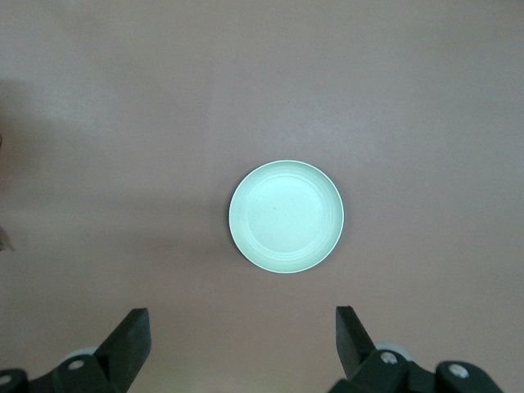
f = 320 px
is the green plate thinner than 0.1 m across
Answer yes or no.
No.
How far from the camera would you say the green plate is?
0.636 m.
